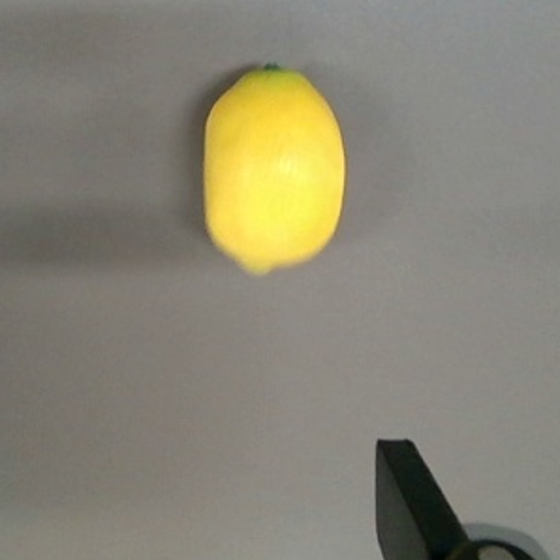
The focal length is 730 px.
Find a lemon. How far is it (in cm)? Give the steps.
Location: (273, 140)
Edge pixels: (274, 64), (274, 267)
Apparent size = 267 - 64 = 203 px
Real size ≈ 8.4 cm
Distance = focal length · real size / apparent size = 730 · 8.4 / 203 = 30.2 cm
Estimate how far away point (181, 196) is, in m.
0.341
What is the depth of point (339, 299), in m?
0.357
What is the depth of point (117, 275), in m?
0.354
